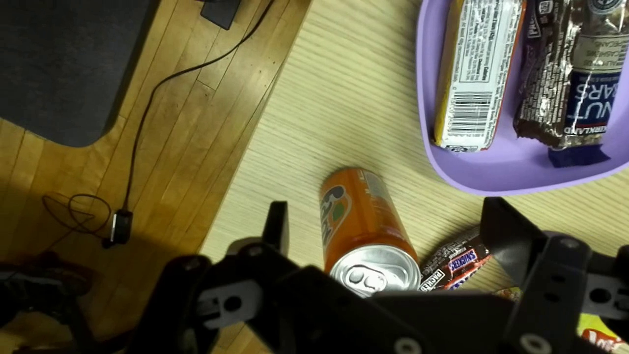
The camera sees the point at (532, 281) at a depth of 9 centimeters.
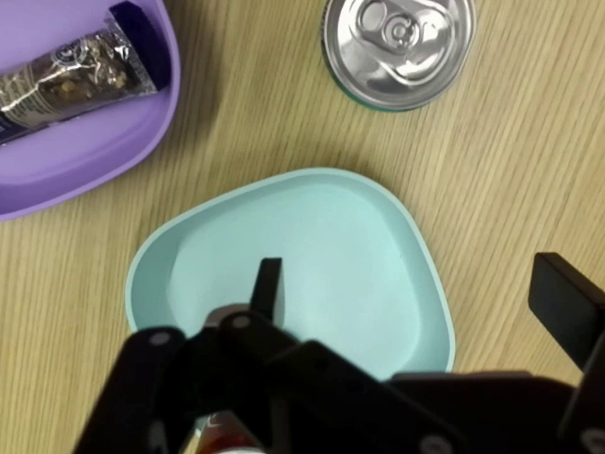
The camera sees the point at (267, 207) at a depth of 29 centimeters.
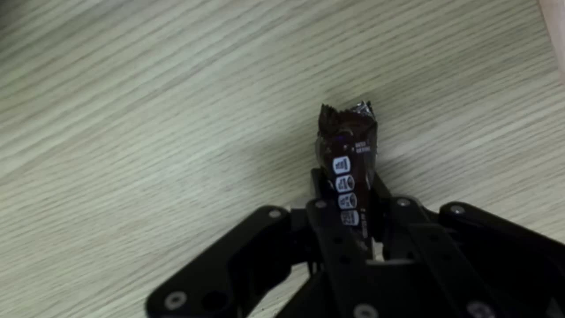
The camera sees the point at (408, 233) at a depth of 10 centimeters.
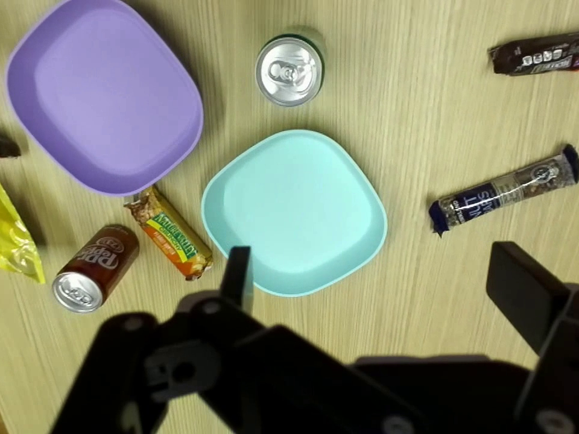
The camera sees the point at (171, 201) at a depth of 52 centimeters.
